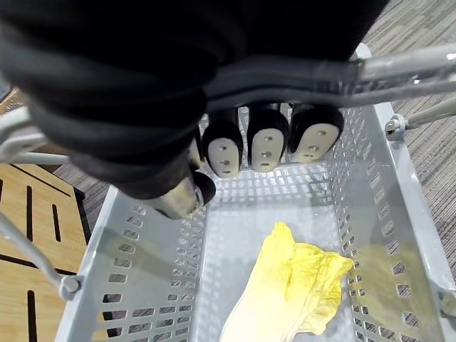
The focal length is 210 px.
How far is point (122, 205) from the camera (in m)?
0.20
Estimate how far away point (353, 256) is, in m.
0.23
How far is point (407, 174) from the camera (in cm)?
13.1
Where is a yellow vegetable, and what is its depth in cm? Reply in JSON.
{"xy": [290, 296], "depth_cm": 25.3}
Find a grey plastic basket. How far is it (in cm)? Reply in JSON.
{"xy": [165, 279], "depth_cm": 24.5}
